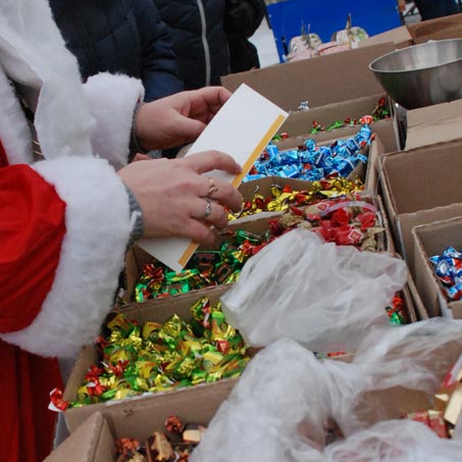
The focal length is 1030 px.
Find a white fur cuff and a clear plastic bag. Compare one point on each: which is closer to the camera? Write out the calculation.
White fur cuff: at (80, 258), depth ~ 105.6 cm
Clear plastic bag: at (375, 446), depth ~ 93.4 cm
Compare the depths: 93.4 < 105.6
Answer: clear plastic bag
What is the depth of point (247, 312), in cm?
118.9
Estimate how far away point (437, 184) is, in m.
1.553
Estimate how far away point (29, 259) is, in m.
1.023
